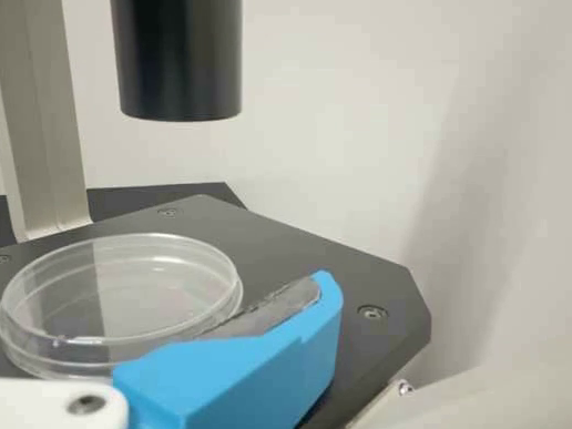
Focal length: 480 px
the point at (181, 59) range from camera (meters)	0.16
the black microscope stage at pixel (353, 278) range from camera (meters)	0.21
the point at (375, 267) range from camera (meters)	0.22
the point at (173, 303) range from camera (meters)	0.19
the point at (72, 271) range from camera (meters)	0.20
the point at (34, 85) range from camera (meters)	0.27
